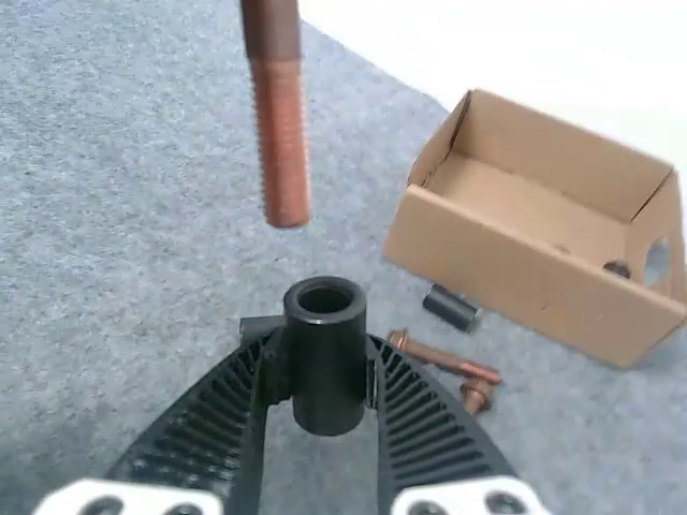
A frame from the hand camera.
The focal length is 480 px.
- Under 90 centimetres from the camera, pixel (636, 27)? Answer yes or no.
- yes
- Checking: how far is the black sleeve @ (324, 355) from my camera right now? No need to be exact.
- about 11 centimetres
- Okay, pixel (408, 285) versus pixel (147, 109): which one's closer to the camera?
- pixel (408, 285)
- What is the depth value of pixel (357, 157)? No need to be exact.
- about 44 centimetres
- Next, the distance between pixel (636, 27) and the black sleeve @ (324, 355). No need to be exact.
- about 43 centimetres
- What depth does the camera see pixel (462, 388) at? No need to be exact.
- about 29 centimetres
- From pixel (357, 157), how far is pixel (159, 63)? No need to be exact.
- about 23 centimetres
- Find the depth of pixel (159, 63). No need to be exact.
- about 48 centimetres
